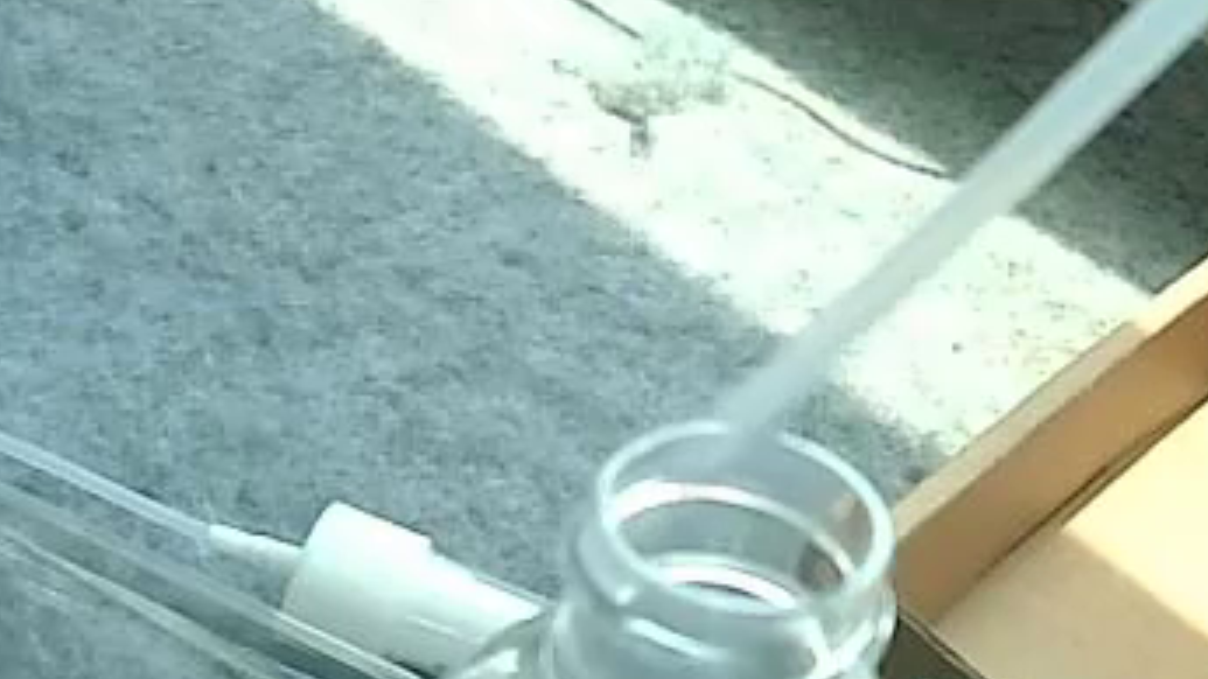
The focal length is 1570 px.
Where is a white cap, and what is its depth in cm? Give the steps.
Position in the image: (372, 582)
Opposite edges: (384, 654), (434, 546)
Size in the image = √((434 − 384)² + (654 − 546)²) = 119 px
Real size ≈ 1.8 cm
Distance = focal length × real size / size in the image = 1570 × 1.8 / 119 = 23.7 cm
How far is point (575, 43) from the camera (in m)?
0.40
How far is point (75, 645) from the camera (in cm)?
24.7
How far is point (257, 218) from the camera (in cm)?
33.0
